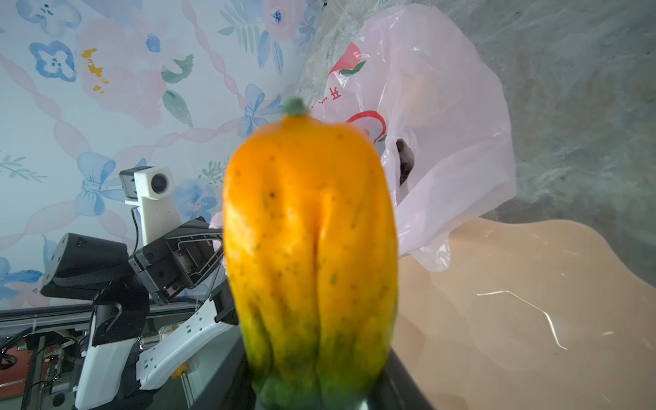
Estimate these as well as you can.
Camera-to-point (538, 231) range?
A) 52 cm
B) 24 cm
B) 24 cm
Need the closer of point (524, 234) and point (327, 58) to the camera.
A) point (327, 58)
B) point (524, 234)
B) point (524, 234)
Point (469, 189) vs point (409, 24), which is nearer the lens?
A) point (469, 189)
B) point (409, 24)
A) point (469, 189)
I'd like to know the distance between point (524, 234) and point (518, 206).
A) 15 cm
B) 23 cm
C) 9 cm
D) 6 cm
D) 6 cm
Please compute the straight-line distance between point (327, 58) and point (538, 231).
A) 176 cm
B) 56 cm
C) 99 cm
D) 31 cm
B) 56 cm
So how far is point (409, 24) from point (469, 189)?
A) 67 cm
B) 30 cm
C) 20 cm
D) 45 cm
C) 20 cm
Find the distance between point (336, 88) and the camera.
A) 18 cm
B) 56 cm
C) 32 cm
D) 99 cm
C) 32 cm
